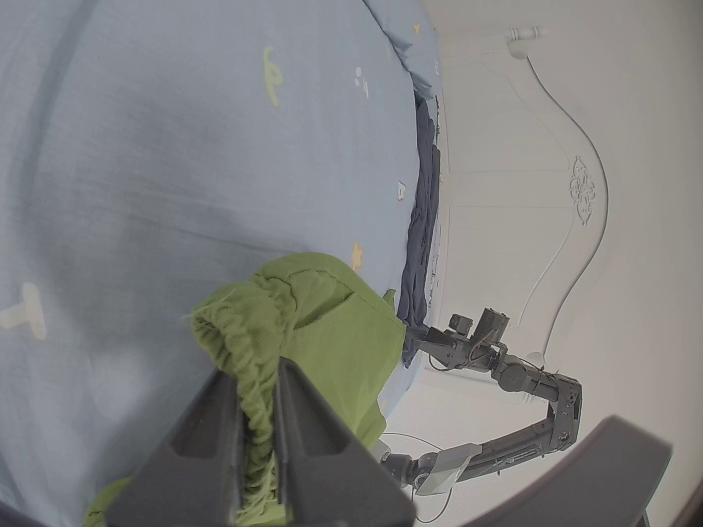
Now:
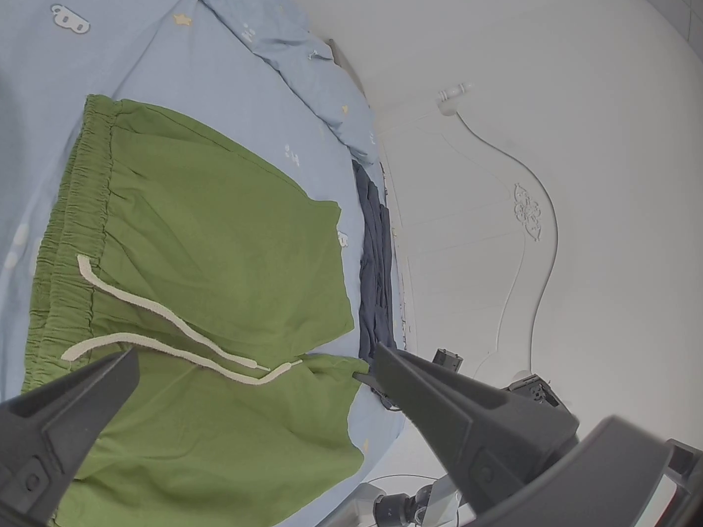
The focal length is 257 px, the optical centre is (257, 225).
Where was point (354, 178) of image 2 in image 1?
[415, 114]
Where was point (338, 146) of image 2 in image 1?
[402, 73]
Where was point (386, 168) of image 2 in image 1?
[441, 102]
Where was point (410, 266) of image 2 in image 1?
[450, 218]
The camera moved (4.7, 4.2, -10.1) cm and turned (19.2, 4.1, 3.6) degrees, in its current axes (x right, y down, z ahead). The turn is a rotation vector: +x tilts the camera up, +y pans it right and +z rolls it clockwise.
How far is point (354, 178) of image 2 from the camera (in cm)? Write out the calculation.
Match in image 1: (415, 114)
Lens distortion: too large to triangulate
Depth ≈ 75.1 cm
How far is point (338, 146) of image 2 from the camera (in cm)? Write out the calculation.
Match in image 1: (402, 73)
Lens distortion: too large to triangulate
Depth ≈ 72.3 cm
